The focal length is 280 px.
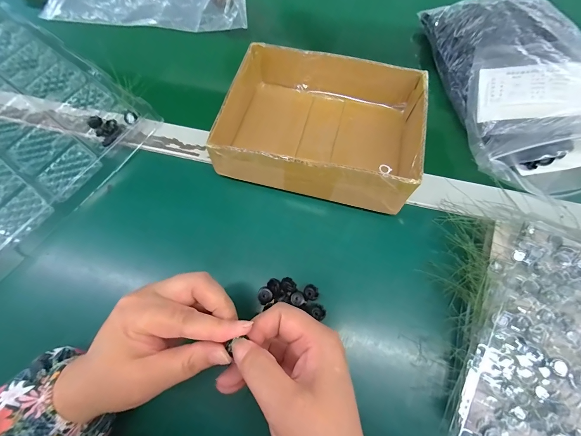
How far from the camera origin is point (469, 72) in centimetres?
33.2

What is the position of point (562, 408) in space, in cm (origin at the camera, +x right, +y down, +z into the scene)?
(21.2, 14.9, 21.7)

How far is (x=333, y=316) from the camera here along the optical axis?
0.289 meters

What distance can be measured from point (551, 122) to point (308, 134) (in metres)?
0.250

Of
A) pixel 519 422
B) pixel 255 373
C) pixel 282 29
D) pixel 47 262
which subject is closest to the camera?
pixel 255 373

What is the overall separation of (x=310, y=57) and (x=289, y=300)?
0.272 meters

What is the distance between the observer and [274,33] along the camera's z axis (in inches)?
22.40

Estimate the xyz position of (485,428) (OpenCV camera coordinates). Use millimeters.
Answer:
(149, 160, 211)

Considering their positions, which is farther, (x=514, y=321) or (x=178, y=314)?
(x=514, y=321)

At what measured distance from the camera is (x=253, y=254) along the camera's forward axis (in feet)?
1.023

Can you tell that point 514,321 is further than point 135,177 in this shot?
No

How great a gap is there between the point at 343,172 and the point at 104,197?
27.5cm

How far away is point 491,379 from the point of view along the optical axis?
224 mm

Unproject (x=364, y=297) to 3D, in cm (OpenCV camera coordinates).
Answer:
(7.7, 8.2, 28.7)

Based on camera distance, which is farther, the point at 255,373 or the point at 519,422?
the point at 519,422

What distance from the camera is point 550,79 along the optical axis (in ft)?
0.997

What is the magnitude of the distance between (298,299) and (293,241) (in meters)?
0.068

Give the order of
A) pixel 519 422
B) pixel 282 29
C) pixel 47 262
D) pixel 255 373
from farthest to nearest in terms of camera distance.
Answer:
1. pixel 282 29
2. pixel 47 262
3. pixel 519 422
4. pixel 255 373

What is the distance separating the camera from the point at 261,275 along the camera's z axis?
306 mm

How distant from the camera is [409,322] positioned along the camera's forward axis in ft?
0.881

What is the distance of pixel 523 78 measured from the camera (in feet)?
1.033

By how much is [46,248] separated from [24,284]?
0.137 feet

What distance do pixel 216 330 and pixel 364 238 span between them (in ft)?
0.607
